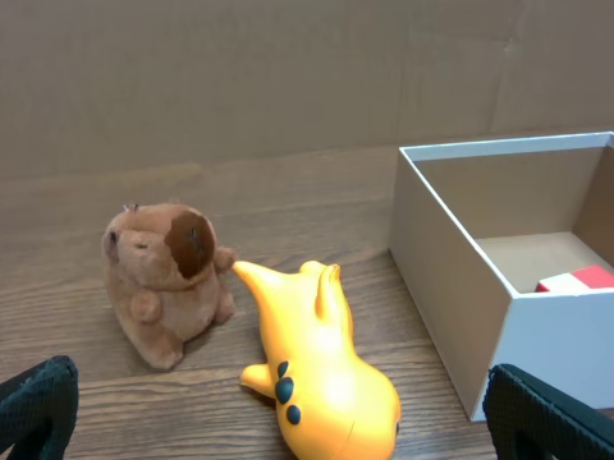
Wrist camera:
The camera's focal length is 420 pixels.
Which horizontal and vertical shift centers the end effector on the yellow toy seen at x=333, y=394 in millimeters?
24 to the right, then 87 down

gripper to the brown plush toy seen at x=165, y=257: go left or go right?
left

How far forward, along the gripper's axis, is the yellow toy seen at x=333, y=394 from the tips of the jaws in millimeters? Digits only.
75

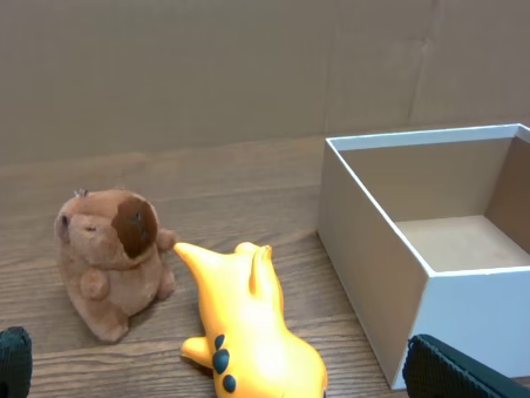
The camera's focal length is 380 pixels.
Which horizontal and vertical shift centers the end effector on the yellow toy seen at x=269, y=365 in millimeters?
26 to the right, then 88 down

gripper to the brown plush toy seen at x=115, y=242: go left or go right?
left

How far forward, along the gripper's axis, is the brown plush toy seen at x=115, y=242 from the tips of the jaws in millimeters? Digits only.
152

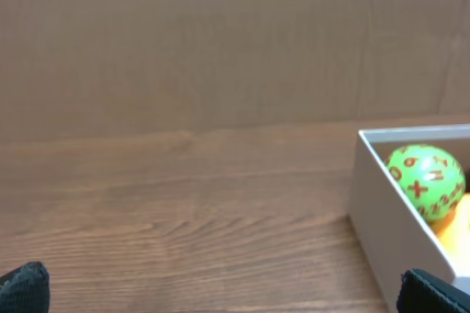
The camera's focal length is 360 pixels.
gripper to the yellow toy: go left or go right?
right

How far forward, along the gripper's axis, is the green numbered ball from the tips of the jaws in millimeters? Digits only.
176

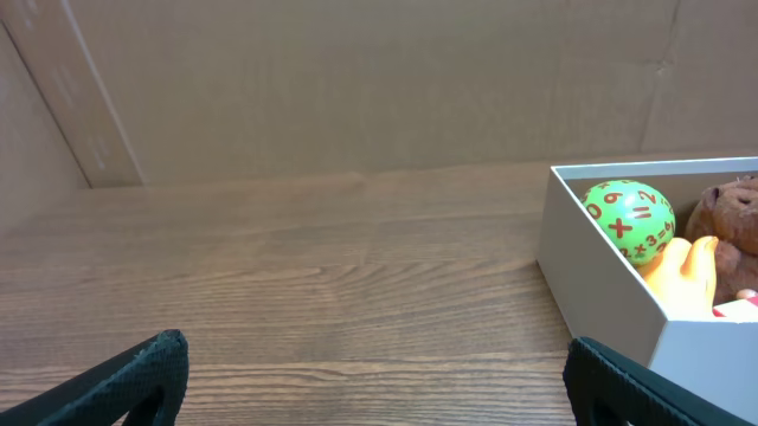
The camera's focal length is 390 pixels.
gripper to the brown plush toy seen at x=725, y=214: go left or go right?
right

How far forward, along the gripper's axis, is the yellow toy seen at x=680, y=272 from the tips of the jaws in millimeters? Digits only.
149

